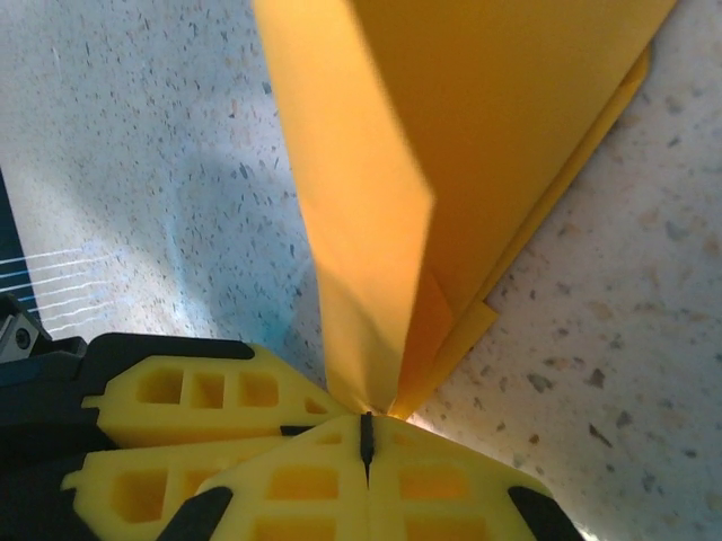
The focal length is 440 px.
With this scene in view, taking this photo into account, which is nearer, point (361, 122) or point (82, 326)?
point (361, 122)

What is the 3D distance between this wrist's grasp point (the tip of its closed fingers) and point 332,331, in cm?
2.4

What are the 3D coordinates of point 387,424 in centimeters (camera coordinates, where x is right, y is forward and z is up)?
(0.5, 8.4, -2.8)

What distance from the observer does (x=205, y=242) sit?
0.527 ft

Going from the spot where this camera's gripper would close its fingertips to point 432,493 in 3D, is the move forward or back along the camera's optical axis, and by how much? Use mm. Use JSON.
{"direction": "back", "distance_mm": 21}

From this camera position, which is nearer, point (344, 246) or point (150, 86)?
point (344, 246)

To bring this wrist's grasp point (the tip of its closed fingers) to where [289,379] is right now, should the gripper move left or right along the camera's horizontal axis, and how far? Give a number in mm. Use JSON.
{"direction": "left", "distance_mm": 20}

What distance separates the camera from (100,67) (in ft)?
0.638

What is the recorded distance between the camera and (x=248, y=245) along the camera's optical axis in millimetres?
139

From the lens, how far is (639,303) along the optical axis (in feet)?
0.207

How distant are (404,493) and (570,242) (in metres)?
0.047

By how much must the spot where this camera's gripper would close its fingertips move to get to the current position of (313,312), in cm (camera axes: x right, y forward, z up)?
(-1.5, 2.9, 2.4)

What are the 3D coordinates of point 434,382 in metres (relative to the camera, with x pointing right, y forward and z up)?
(0.015, 0.091, -0.022)

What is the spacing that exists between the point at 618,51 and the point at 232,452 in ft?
0.322

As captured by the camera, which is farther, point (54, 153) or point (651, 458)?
point (54, 153)

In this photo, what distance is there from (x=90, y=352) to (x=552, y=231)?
10.6 centimetres

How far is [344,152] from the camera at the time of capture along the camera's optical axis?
0.072 metres

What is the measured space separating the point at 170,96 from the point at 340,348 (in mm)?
114

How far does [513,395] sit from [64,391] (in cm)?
9.6

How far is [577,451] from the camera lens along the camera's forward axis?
0.076 metres

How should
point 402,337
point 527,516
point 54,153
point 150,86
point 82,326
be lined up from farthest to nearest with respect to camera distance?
point 82,326, point 54,153, point 150,86, point 402,337, point 527,516

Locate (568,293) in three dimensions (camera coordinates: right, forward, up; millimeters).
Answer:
(33, 70, -3)

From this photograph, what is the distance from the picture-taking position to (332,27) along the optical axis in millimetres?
66

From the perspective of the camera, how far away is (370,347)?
8.6 cm

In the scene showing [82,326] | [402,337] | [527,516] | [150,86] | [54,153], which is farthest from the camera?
[82,326]

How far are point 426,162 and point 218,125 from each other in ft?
0.313

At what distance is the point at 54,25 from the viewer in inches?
8.94
